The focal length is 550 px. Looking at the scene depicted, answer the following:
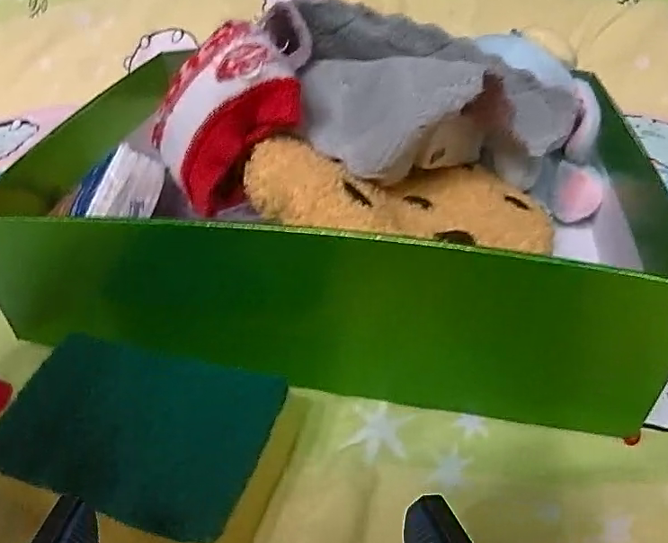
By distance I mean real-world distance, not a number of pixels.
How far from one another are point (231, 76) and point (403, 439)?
0.465 feet

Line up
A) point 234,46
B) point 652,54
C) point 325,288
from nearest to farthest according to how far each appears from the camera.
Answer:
point 325,288 < point 234,46 < point 652,54

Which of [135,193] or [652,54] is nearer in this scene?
[135,193]

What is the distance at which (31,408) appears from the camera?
6.39 inches

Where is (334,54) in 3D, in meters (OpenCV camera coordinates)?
(0.003, -0.104, 0.253)

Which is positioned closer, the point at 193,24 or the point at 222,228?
the point at 222,228

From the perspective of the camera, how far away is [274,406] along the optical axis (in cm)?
16.4

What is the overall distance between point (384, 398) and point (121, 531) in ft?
0.34

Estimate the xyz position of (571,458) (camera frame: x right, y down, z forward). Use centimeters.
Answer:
(8.6, 6.2, 17.6)

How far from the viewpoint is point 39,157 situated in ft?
0.77

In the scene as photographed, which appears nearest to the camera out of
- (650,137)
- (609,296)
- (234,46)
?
(609,296)

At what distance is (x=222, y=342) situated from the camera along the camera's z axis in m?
0.20

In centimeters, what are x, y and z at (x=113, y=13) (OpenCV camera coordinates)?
(-20.4, -26.5, 47.7)

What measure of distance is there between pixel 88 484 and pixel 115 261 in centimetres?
7.6

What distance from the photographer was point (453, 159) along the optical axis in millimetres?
233

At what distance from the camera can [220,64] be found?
7.53 inches

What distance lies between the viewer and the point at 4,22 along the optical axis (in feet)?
1.59

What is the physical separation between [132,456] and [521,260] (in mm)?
125

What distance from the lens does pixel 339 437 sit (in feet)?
0.61

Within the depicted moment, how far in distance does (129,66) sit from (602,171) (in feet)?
1.38

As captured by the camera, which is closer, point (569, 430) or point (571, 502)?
point (571, 502)

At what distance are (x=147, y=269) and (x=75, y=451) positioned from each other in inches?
2.56

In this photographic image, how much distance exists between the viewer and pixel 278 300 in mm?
176
